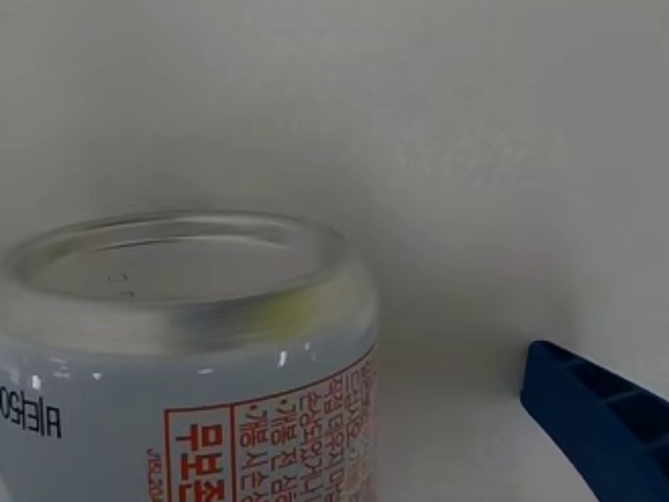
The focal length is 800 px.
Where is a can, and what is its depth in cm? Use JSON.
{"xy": [182, 496], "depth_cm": 8.2}
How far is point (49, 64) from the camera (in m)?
0.13
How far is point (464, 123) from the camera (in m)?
0.13
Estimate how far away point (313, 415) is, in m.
0.09
